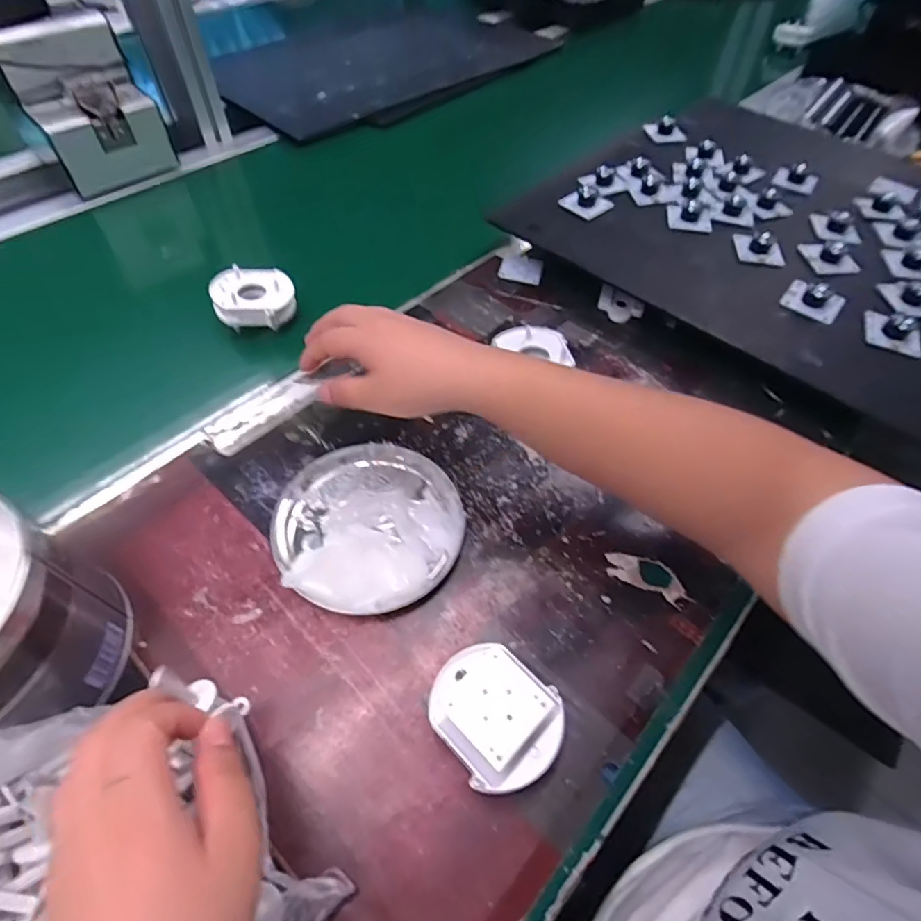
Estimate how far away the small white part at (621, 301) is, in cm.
51.8
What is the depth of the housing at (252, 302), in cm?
48.3
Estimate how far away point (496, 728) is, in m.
0.26
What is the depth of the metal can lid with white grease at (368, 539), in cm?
36.5
